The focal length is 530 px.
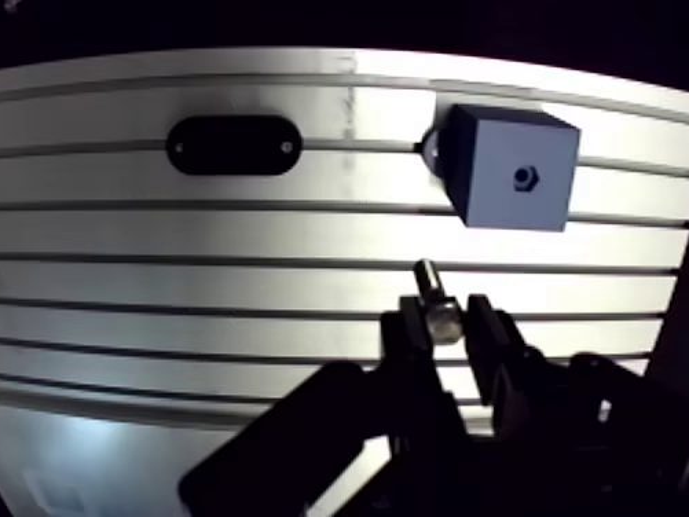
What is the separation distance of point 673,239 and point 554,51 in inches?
8.47

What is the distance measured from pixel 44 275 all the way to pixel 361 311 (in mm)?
297

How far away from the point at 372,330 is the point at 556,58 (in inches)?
11.00

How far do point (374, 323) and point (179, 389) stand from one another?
0.670ft

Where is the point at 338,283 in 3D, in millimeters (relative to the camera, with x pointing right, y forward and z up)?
(-5, 444, -21)

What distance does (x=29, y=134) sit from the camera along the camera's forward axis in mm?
379

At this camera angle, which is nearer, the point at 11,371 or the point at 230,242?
the point at 230,242

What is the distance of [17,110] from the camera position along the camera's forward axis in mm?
370

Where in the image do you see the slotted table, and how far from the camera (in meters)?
(156, 282), 0.440 meters

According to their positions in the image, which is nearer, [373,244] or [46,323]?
[373,244]

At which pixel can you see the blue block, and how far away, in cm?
[515, 172], 33.2 cm

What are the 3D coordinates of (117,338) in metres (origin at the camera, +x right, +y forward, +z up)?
(-0.216, 0.466, -0.076)

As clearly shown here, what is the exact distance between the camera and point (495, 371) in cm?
14.0

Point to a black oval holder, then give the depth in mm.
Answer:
(234, 143), 375 mm

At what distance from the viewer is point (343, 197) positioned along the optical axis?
0.41m

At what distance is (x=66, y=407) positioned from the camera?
49.6cm

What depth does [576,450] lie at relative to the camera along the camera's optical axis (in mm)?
87

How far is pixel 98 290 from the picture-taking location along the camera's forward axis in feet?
1.46

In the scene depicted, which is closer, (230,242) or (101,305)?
(230,242)

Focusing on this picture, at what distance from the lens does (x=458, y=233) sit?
0.43 metres
